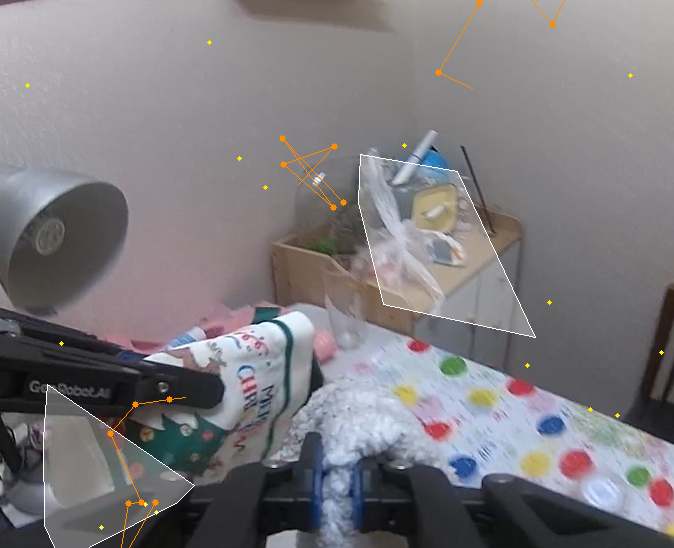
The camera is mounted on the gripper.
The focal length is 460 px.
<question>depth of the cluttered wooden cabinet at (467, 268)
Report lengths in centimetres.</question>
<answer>100.2 centimeters</answer>
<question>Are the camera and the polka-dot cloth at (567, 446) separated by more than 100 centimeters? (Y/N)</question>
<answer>N</answer>
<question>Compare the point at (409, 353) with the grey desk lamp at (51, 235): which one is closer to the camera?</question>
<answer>the grey desk lamp at (51, 235)</answer>
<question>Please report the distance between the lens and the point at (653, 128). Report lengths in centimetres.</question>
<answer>90.0 centimeters</answer>
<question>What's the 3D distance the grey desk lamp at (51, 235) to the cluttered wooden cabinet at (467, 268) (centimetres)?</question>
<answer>83.9 centimeters</answer>
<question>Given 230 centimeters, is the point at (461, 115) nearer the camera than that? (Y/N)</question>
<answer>Y</answer>
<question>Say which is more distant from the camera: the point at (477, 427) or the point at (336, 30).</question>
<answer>the point at (336, 30)</answer>
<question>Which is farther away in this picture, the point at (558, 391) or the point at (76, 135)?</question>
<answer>the point at (558, 391)</answer>
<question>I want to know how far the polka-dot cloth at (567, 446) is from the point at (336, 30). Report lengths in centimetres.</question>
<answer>98.4 centimeters</answer>
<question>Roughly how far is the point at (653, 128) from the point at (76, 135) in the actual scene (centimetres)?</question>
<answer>121.1 centimeters</answer>
